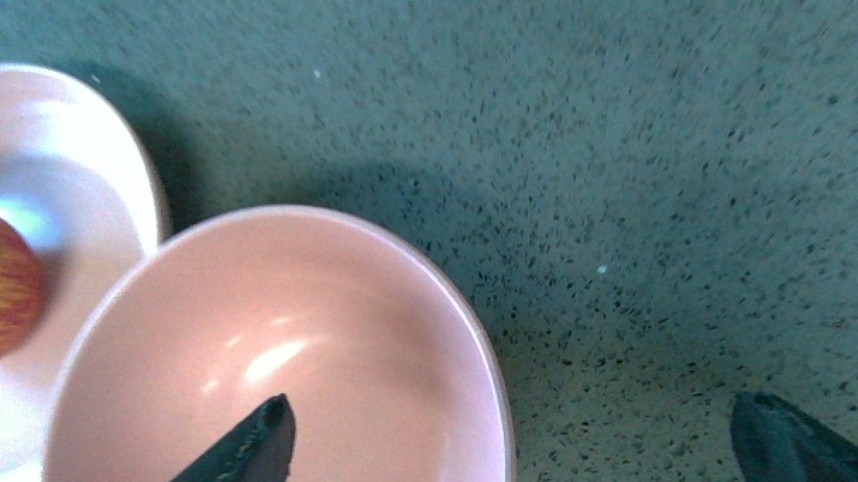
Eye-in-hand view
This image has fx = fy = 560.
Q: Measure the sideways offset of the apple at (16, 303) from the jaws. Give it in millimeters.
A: About 169 millimeters to the left, I think.
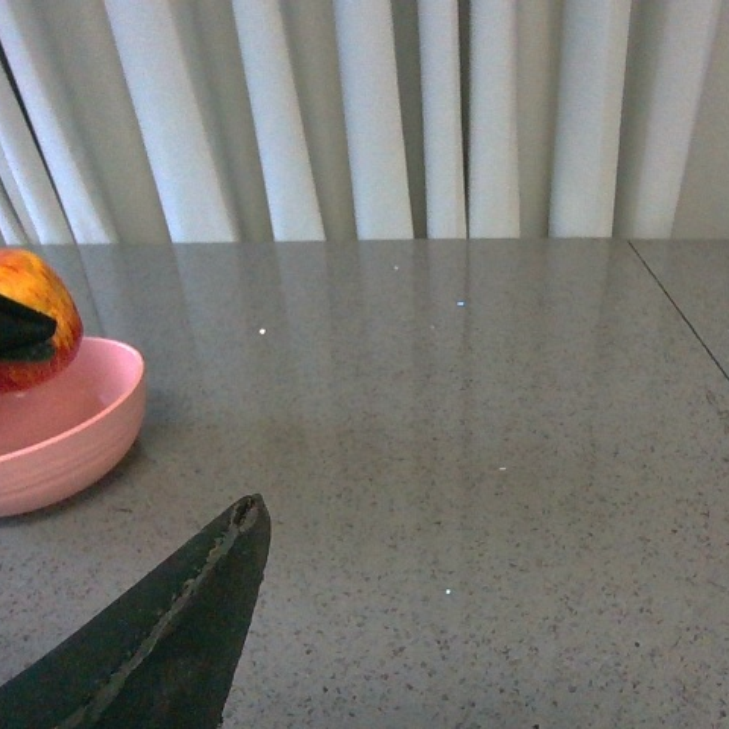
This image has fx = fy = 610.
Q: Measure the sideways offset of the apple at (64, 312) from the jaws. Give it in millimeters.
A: About 189 millimeters to the left, I think.
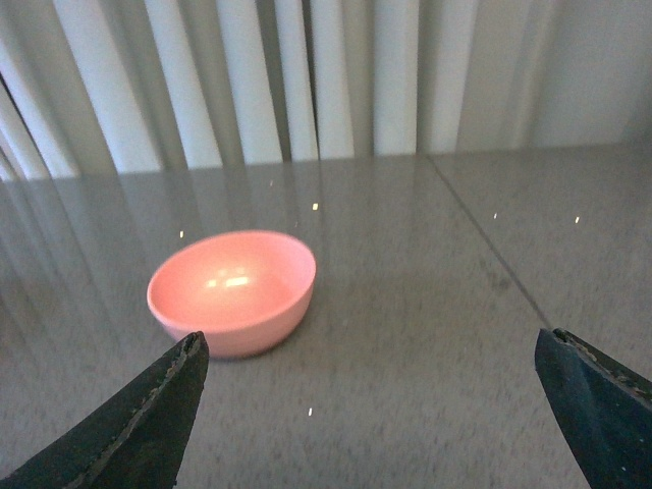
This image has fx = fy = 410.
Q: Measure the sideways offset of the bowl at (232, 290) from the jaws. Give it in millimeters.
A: About 98 millimeters to the left, I think.
